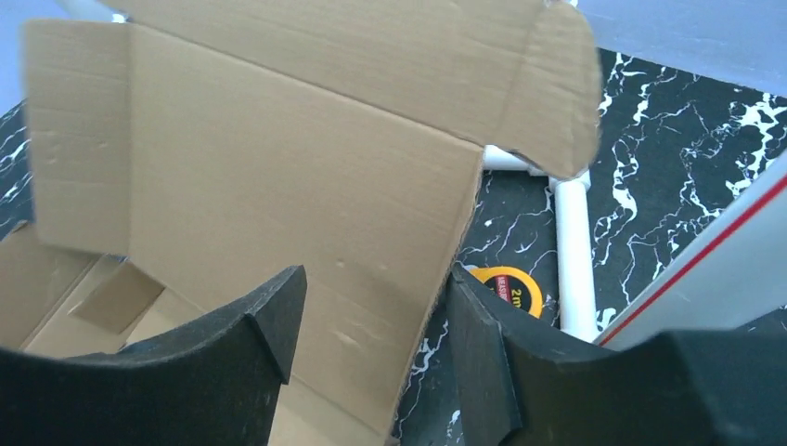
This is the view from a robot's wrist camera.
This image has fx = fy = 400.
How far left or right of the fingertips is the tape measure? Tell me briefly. From here, 9.9 cm to the right.
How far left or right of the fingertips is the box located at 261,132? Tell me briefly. From here, 6.6 cm to the left.
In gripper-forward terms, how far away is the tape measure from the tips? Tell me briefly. Something like 9.1 cm.
